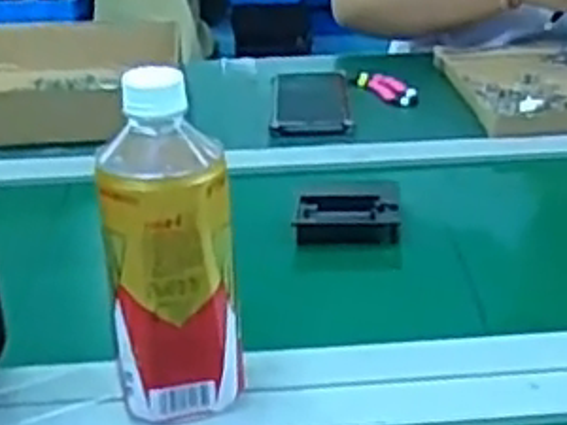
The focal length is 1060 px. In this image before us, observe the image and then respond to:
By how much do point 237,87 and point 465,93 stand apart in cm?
25.3

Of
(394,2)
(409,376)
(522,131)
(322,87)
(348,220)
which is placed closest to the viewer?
(409,376)

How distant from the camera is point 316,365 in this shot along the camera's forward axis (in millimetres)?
615

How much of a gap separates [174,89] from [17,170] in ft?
1.242

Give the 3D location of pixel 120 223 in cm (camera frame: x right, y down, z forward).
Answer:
(-8.0, 0.6, 52.7)

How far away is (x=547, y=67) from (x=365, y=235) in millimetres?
448

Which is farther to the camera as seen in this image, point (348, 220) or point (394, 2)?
point (394, 2)

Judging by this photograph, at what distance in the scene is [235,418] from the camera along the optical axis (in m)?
0.569

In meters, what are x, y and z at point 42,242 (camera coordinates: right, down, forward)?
(-0.192, 0.024, 0.862)

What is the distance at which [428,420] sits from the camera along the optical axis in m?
0.573

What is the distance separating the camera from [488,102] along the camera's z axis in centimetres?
101.6

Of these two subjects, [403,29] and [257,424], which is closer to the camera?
[257,424]

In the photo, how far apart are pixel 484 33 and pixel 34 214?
647mm

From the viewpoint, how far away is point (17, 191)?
83.8cm

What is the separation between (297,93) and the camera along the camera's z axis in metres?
1.089

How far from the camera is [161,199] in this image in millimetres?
520

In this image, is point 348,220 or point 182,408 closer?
point 182,408

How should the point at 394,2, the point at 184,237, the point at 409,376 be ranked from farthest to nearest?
the point at 394,2 → the point at 409,376 → the point at 184,237

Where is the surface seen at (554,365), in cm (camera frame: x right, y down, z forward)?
(15.3, 8.6, 59.0)

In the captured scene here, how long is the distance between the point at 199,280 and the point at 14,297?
1.200 feet

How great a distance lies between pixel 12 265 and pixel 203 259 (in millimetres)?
356

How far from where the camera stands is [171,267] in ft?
1.737

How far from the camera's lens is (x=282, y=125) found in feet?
3.248
